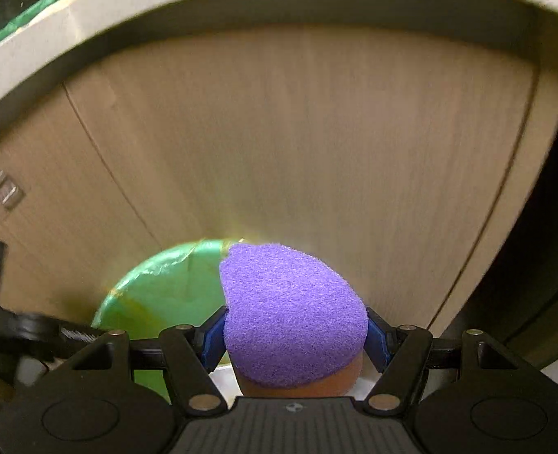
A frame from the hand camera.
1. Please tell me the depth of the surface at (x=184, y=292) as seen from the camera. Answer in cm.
approximately 42.5 centimeters
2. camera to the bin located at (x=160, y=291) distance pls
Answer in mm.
approximately 424 millimeters
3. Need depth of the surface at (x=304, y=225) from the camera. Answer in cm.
approximately 32.0 centimeters
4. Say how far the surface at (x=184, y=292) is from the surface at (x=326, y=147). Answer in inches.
approximately 12.1 inches
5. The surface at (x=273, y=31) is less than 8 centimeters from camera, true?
no
